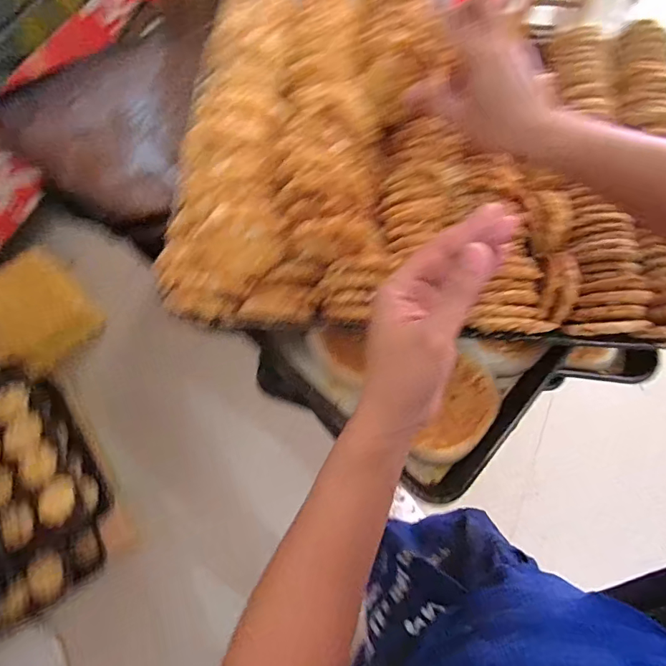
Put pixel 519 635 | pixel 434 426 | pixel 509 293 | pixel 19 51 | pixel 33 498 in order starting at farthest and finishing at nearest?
1. pixel 19 51
2. pixel 33 498
3. pixel 434 426
4. pixel 509 293
5. pixel 519 635

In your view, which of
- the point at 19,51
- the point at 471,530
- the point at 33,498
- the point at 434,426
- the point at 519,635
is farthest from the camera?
the point at 19,51

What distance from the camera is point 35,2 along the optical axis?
4.363 ft

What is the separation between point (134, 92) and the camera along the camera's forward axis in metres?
1.007

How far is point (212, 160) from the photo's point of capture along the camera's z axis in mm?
397

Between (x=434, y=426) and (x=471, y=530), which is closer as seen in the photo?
(x=434, y=426)

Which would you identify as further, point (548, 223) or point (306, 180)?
point (548, 223)

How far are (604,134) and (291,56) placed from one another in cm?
30.8

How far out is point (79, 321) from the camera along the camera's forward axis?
4.688 ft

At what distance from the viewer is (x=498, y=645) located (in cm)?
34.2

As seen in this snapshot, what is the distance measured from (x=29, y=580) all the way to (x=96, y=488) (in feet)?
0.656

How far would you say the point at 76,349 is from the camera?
1.426 m

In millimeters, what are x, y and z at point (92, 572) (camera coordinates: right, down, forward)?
(-558, 557, 1075)

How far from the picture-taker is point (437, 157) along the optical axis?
45.3 cm

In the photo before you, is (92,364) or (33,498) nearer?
(33,498)

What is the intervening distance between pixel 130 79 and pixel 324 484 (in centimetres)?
109.6

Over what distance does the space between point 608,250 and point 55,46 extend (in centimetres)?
156.1

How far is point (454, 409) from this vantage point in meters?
0.478

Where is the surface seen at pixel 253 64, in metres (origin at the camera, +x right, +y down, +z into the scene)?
(-0.078, -0.268, 0.419)

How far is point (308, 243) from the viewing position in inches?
15.67

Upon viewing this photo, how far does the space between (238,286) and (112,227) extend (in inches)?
25.12

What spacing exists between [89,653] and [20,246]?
1.242m

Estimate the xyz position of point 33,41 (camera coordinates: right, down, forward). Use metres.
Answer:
(-0.927, -0.910, 1.358)
